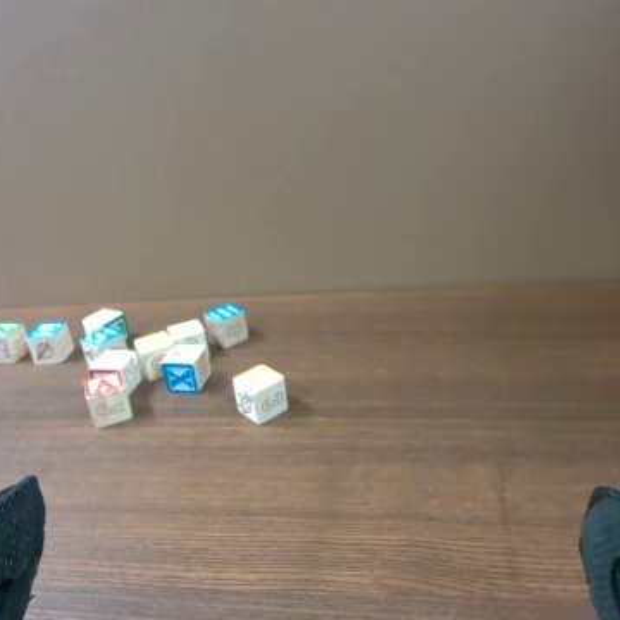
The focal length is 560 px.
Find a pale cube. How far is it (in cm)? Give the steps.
Position in the image: (105, 390)
Edge pixels: (101, 376), (114, 422)
Apparent size = sqrt((114 - 101)^2 + (422 - 376)^2) = 48 px
Real size ≈ 3.8 cm
Depth = focal length * real size / apparent size = 560 * 3.8 / 48 = 44.3 cm
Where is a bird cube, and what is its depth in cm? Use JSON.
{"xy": [6, 336], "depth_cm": 54.8}
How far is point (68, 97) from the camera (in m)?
0.58
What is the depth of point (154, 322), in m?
0.61
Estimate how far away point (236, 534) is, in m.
0.33
